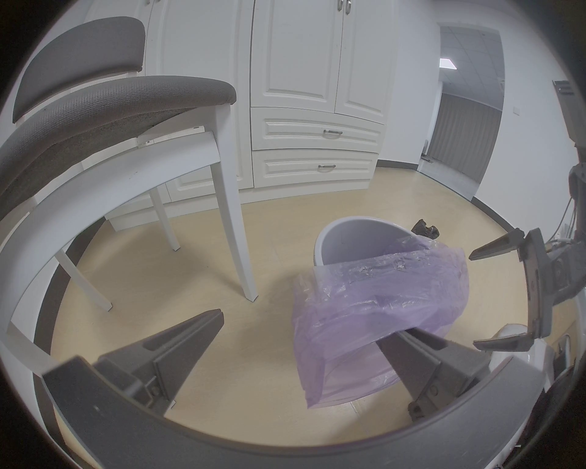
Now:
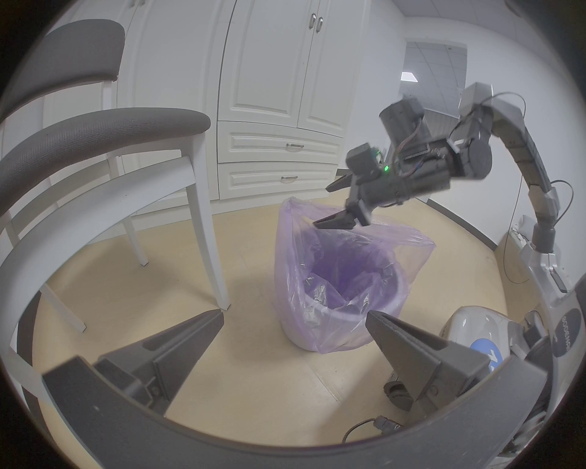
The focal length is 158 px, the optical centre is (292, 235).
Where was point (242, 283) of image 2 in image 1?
[272, 274]
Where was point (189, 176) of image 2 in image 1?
[212, 153]
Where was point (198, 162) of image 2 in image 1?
[223, 138]
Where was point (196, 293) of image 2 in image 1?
[224, 281]
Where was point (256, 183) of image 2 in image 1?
[292, 171]
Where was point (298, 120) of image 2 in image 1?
[335, 105]
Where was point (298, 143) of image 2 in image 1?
[336, 129]
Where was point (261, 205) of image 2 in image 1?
[296, 194]
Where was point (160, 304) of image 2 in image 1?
[187, 289]
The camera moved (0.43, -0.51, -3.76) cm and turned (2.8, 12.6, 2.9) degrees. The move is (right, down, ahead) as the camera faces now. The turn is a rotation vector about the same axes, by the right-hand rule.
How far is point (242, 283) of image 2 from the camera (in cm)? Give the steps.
Match in image 1: (272, 274)
Lens distortion: small
Without the rotation = (272, 274) rotated by (-2.8, -12.6, -2.9) degrees = (237, 287)
Disparity in x = 237 - 242 = -5 px, too small to triangulate
Estimated depth ≈ 47.6 cm
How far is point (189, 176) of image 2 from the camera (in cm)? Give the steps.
Match in image 1: (212, 153)
Lens distortion: too large to triangulate
Estimated depth ≈ 17.8 cm
